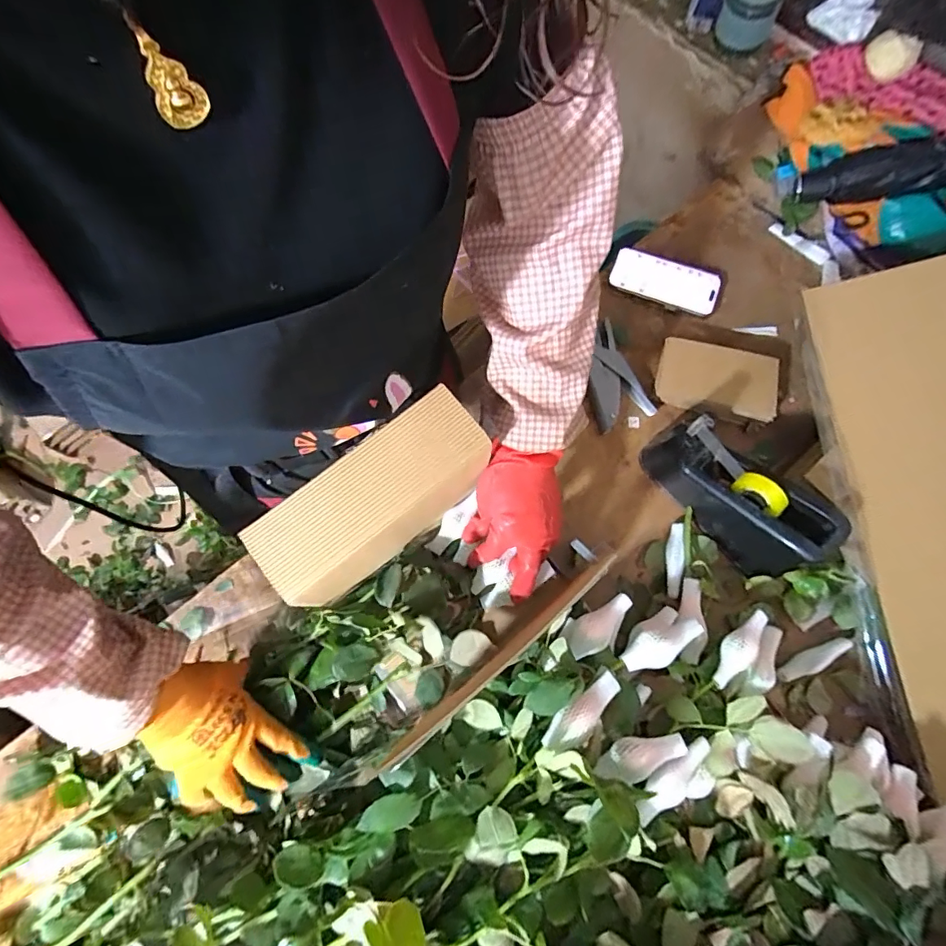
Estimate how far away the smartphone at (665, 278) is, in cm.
66.2
